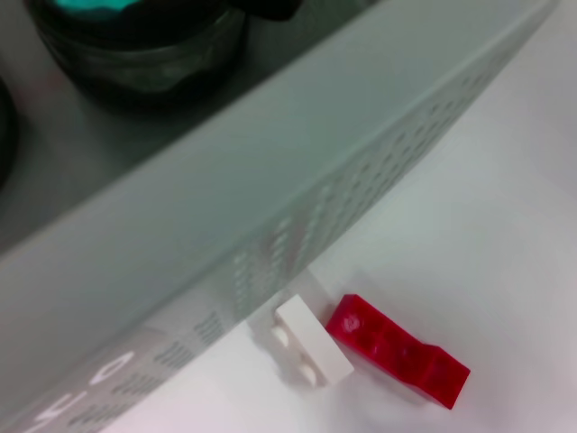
Q: Identify whichever of the spot at pixel x=178, y=270 and the spot at pixel x=282, y=377 lies farther from the camera.
A: spot at pixel x=282, y=377
Q: How far away does the white brick at x=310, y=347 sit from the point where this was shot? Report lengths in mm. Just the number.
A: 180
Q: What's the range from the camera to the spot at pixel x=226, y=59? Report lengths in mm. Just the number.
A: 194
Q: i need the depth for the spot at pixel x=574, y=235
Report lengths in mm. Just the number.
A: 212
Q: Which is closer to where the photo was taken from, the spot at pixel x=549, y=157 or the spot at pixel x=170, y=14?
A: spot at pixel x=170, y=14
Q: Estimate the camera's range to the spot at pixel x=57, y=64. Report lengths in mm. Just the number.
A: 195
